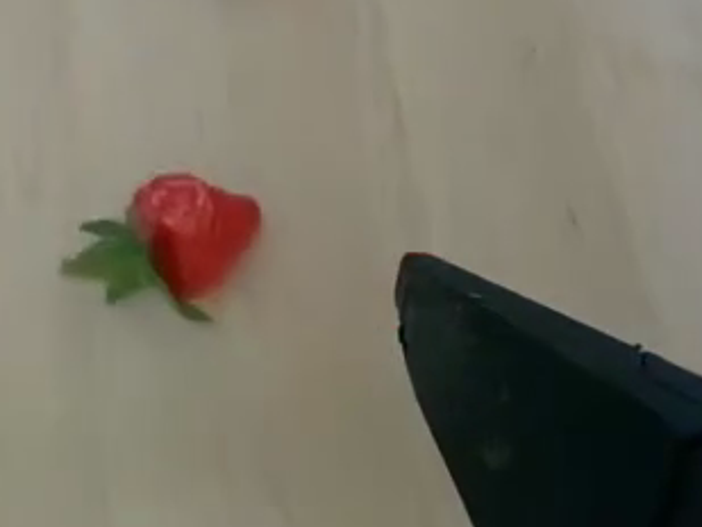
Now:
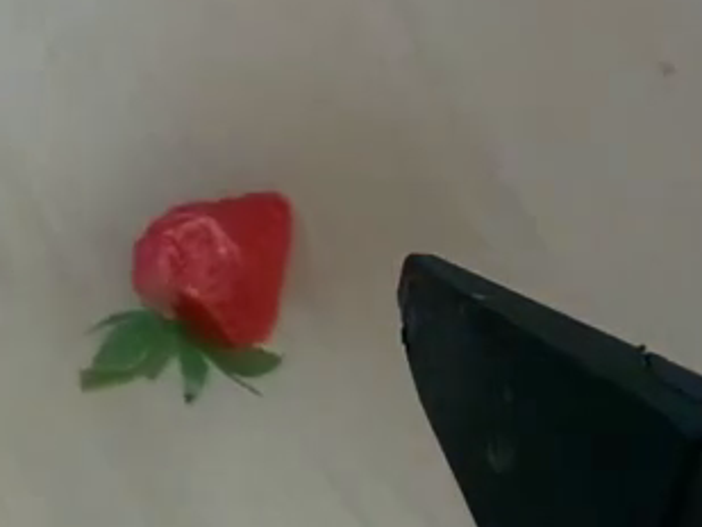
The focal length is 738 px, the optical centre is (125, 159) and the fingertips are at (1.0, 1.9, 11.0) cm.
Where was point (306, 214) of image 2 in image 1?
[271, 222]
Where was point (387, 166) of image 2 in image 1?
[343, 211]
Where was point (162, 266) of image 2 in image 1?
[153, 201]
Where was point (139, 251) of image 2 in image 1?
[141, 190]
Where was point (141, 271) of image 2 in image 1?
[138, 198]
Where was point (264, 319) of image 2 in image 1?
[212, 281]
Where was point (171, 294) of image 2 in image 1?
[152, 219]
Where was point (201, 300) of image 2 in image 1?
[172, 230]
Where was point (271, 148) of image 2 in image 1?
[262, 166]
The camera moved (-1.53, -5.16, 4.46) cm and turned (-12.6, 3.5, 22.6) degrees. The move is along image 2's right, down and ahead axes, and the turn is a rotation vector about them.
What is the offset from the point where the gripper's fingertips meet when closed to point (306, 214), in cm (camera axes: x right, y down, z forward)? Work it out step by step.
Same point in image 1: (271, 222)
Lens distortion: small
With the camera's turn undone = (271, 222) rotated by (12.6, -3.5, -22.6) degrees = (208, 11)
Disparity in y = 11 - 214 = -203 px
Pixels from centre = 11 - 159 = -148 px
Depth = (focal length * move down - pixels from centre * move ahead) / disparity = (738 * (-5.16) - (-148) * 4.46) / (-203) = (-3808.08 - (-660.08)) / (-203) = -3148 / (-203) = 15.5 cm
Right of the camera = (x - centre x) * depth / focal length = (306 - 125) * 15.5 / 738 = 3.8 cm
Down from the camera = (y - centre y) * depth / focal length = (214 - 159) * 15.5 / 738 = 1.2 cm
Offset = (right, down, depth) - fingertips = (3.8, 1.2, 15.5) - (1.0, 1.9, 11.0) = (2.8, -0.7, 4.5) cm
Between the fingers? no
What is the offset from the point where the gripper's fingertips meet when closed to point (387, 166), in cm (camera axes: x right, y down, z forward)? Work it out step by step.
Same point in image 1: (343, 211)
Lens distortion: small
With the camera's turn undone = (343, 211) rotated by (12.6, -3.5, -22.6) degrees = (271, -28)
Disparity in y = -28 - 166 = -194 px
Pixels from centre = -28 - 159 = -187 px
Depth = (focal length * move down - pixels from centre * move ahead) / disparity = (738 * (-5.16) - (-187) * 4.46) / (-194) = (-3808.08 - (-834.02)) / (-194) = -2974.06 / (-194) = 15.3 cm
Right of the camera = (x - centre x) * depth / focal length = (387 - 125) * 15.3 / 738 = 5.4 cm
Down from the camera = (y - centre y) * depth / focal length = (166 - 159) * 15.3 / 738 = 0.1 cm
Offset = (right, down, depth) - fingertips = (5.4, 0.1, 15.3) - (1.0, 1.9, 11.0) = (4.4, -1.8, 4.3) cm
Between the fingers? no
